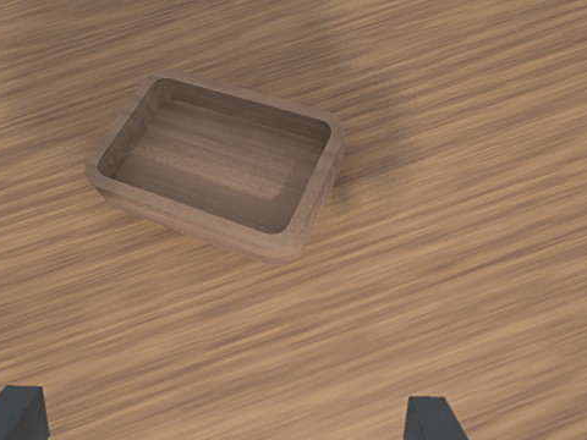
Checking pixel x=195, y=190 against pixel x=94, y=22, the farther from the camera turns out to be pixel x=94, y=22.
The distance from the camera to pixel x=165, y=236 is 20 cm.
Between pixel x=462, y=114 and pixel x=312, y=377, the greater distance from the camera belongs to pixel x=462, y=114.
